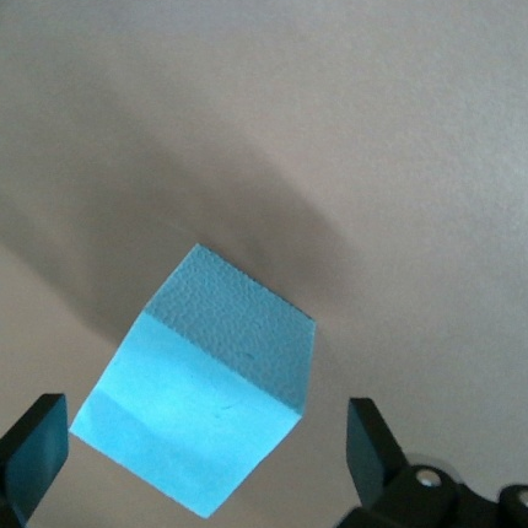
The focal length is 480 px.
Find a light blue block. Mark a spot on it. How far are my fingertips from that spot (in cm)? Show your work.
Where the fingertips would meet: pixel (208, 422), depth: about 16.4 cm
Light blue block: pixel (200, 391), depth: about 14.5 cm
Ahead = object depth - fingertip depth = 14.5 - 16.4 = -1.9 cm
Right of the fingertips: about -0.1 cm
Down from the fingertips: about -1.7 cm
Total distance = sqrt(ahead^2 + right^2 + down^2) = sqrt((-1.9)^2 + (-0.1)^2 + (-1.7)^2) = 2.6 cm
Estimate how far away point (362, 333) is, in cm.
19.3
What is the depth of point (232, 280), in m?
0.185
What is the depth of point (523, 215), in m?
0.166
